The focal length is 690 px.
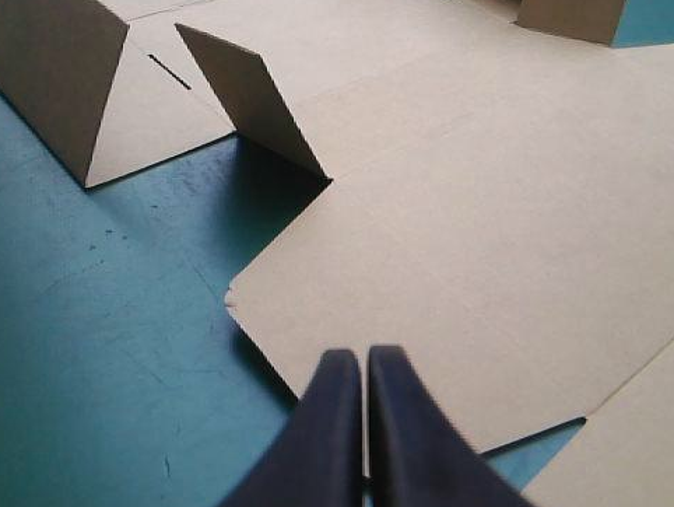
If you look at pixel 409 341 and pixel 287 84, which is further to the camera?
pixel 287 84

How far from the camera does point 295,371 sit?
1.098ft

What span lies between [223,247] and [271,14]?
0.290m

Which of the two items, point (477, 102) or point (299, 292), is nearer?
point (299, 292)

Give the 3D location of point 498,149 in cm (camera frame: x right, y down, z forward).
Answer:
(11.1, -7.2, 46.8)

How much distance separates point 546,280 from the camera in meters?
0.384

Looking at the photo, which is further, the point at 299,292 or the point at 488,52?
the point at 488,52

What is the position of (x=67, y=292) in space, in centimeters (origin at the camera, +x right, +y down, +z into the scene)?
(-14.0, 2.0, 36.7)

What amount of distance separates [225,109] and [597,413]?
296 millimetres

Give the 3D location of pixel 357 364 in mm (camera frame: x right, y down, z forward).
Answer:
(3, 18, 111)

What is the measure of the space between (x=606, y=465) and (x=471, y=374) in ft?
0.228

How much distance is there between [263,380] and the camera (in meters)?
0.334

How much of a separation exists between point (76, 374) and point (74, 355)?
0.012 m

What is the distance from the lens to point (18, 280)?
0.371m

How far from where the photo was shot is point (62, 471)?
0.981 ft

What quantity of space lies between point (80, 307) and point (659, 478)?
0.935 feet

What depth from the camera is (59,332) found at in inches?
13.74

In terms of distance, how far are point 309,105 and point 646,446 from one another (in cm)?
31.1

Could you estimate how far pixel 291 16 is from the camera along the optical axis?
1.964 feet

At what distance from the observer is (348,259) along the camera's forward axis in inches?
15.34

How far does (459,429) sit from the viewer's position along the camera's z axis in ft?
1.039
